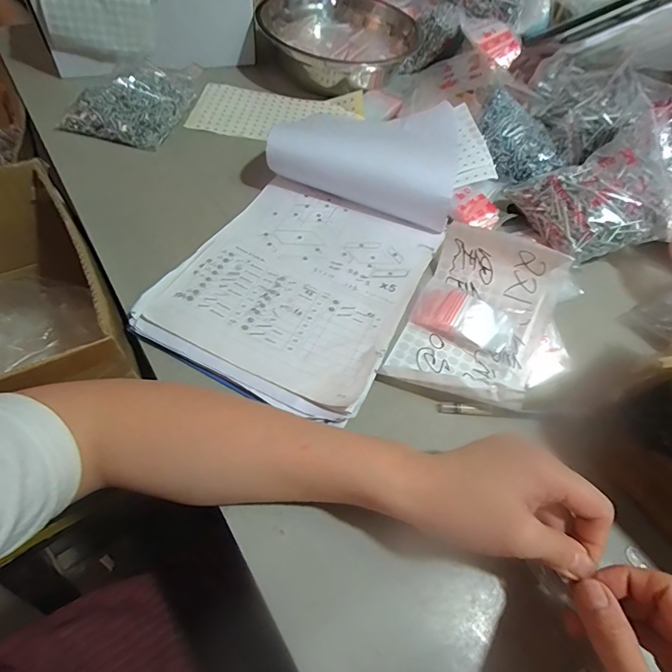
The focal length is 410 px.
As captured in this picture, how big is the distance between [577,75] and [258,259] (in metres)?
0.464

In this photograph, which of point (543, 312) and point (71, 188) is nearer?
point (543, 312)

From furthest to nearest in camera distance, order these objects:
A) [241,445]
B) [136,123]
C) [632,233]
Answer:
1. [136,123]
2. [632,233]
3. [241,445]

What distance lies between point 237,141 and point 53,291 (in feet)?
0.966

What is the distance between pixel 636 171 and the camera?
1.541 feet

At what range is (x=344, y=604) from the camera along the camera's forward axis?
28.2 centimetres

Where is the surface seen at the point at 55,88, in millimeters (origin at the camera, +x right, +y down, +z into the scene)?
(-340, -300, 499)

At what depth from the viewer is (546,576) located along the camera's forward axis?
0.962 ft

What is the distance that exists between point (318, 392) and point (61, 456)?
0.596 ft

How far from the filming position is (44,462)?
234mm

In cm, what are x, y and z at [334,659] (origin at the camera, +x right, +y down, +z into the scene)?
(-0.1, 21.1, 26.8)

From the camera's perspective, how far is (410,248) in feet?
1.488

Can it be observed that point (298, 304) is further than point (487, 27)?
No

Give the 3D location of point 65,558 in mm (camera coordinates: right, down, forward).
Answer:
(-548, 451, 834)

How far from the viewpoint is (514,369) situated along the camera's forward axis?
387mm

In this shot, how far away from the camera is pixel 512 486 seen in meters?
0.245

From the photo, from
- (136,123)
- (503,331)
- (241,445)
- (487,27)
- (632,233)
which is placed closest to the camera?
(241,445)

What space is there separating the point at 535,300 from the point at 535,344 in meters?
0.047

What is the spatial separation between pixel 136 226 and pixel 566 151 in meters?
0.537

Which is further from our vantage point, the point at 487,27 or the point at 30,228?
the point at 487,27

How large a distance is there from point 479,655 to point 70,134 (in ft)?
2.192

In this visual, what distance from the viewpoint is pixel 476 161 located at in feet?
1.660

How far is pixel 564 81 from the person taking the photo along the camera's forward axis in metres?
0.519
